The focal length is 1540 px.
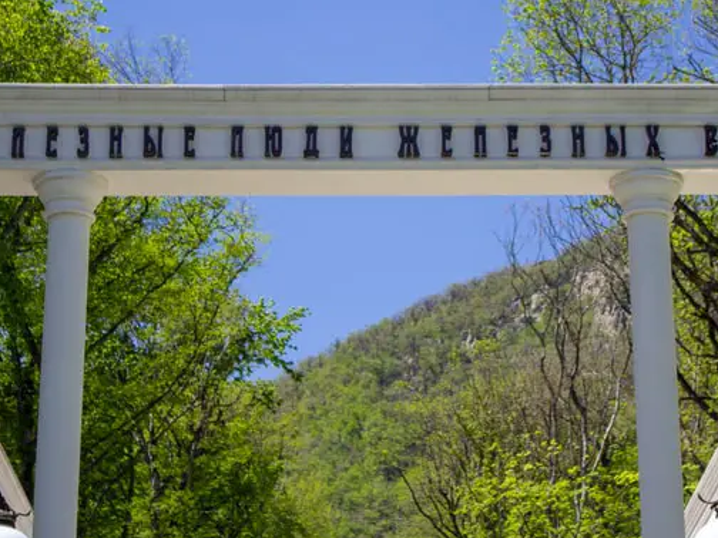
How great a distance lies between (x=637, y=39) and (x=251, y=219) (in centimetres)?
1129

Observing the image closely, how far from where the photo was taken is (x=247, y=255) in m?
34.9

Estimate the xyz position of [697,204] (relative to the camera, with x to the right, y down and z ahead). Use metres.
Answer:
(6.28, -1.20, 28.57)

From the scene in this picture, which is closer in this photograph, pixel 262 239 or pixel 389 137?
pixel 389 137

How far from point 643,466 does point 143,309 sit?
67.8 ft

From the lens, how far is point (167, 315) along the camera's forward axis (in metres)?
34.0

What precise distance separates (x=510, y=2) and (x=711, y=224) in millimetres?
5671

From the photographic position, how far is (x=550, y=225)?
34105mm

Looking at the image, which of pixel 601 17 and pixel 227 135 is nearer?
pixel 227 135

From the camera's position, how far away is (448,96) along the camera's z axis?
12670 mm

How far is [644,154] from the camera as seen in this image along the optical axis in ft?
41.8

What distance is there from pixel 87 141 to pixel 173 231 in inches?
763

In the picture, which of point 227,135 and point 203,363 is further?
point 203,363

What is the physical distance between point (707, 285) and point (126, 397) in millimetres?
11636

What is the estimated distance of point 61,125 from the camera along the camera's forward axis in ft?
42.0

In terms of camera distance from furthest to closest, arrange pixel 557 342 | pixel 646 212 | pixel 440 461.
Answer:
pixel 440 461 → pixel 557 342 → pixel 646 212

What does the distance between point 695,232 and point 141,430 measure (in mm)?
13122

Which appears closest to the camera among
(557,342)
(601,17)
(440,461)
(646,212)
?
(646,212)

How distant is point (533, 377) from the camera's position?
47.3 meters

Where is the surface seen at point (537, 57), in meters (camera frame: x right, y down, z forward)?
(3.38, -4.00, 29.02)

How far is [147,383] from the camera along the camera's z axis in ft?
107

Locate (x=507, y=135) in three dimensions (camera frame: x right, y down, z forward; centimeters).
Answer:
(124, -111, 1278)

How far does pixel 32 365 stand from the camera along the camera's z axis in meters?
29.6
